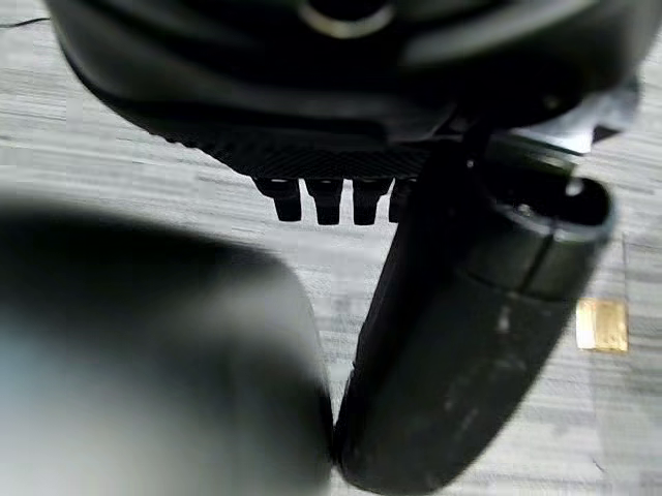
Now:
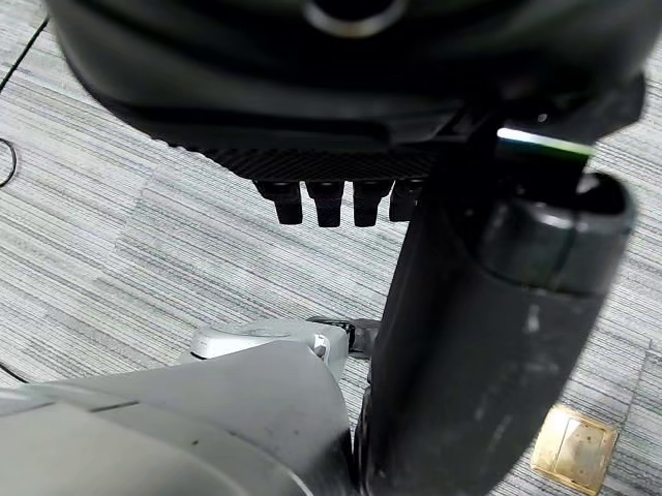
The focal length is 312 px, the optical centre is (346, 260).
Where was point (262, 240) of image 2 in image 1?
[313, 240]
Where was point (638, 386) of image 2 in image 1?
[625, 266]
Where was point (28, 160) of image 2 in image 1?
hidden
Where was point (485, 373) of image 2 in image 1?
on the gripper
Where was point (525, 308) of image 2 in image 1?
on the gripper
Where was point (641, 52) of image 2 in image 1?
on the gripper
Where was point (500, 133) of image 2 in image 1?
moved
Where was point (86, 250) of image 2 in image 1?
hidden
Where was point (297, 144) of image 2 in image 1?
on the gripper
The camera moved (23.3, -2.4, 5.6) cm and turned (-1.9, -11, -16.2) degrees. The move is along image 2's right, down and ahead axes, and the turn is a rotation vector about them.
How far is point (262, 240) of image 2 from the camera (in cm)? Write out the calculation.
Match in image 1: (313, 240)
Lens distortion: small
With the camera's turn undone = (313, 240) rotated by (1.9, 11, 16.2) degrees = (381, 230)
Shift in x = 381 − 262 = 119 px
Pixels from centre = 381 − 346 = 35 px
Depth = (focal length × move right − pixels from centre × move ahead) ÷ shift = (312 × 23.3 − 35 × 5.6) ÷ 119 = (7269.6 − 196) ÷ 119 = 7073.6 ÷ 119 = 59.4 cm
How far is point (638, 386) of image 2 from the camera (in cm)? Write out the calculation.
Match in image 1: (625, 266)
Lens distortion: small
With the camera's turn undone = (625, 266) rotated by (1.9, 11, 16.2) degrees = (739, 360)
Shift in x = 739 − 638 = 101 px
Pixels from centre = 739 − 346 = 393 px
Depth = (focal length × move right − pixels from centre × move ahead) ÷ shift = (312 × 23.3 − 393 × 5.6) ÷ 101 = (7269.6 − 2200.8) ÷ 101 = 5068.8 ÷ 101 = 50.2 cm
